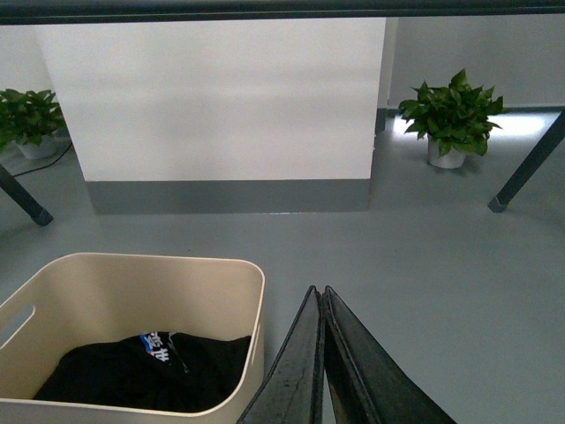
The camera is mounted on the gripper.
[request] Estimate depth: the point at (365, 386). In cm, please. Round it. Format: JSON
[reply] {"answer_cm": 6}
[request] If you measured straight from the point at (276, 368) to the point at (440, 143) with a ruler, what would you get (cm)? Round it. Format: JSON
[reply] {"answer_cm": 136}
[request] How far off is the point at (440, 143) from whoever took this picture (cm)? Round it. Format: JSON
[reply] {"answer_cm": 127}
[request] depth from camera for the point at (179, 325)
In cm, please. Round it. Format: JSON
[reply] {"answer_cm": 61}
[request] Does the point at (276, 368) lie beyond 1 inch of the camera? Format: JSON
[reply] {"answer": true}
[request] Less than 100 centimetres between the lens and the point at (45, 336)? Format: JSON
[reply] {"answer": true}
